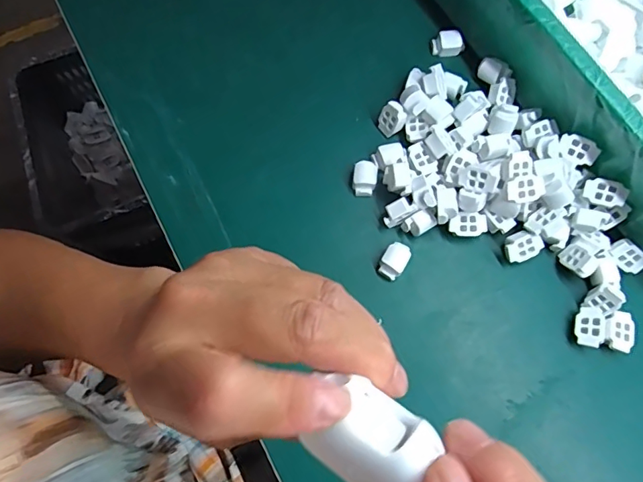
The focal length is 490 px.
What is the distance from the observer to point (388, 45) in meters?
0.425

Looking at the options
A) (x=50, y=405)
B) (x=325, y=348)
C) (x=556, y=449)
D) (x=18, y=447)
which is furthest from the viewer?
(x=556, y=449)

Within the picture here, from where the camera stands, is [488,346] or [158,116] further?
[158,116]

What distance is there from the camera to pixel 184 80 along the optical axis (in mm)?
410

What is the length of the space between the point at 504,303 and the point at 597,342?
6.5 cm

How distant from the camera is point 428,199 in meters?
0.347

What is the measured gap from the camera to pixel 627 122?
31.0cm

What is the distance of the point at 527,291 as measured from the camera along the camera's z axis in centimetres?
36.0

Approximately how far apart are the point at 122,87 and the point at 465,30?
0.291 meters

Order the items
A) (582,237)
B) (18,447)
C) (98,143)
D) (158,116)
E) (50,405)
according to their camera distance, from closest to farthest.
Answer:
1. (18,447)
2. (50,405)
3. (582,237)
4. (158,116)
5. (98,143)

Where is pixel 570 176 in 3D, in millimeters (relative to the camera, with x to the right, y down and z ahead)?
(181, -47, 353)

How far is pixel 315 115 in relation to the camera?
400 mm

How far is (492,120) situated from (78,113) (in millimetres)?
935

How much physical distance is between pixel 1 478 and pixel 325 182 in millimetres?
271

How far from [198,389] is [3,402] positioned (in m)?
0.147

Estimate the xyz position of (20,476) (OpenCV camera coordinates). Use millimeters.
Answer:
(-120, 94, 194)

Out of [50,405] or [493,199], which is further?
[493,199]

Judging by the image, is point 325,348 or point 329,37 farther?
point 329,37

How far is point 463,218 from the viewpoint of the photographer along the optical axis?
36.0 cm

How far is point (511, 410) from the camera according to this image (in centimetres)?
33.3

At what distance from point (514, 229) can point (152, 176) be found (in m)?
0.281

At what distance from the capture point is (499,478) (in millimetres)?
137

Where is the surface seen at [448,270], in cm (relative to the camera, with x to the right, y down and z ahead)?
(9.5, 2.2, 36.4)
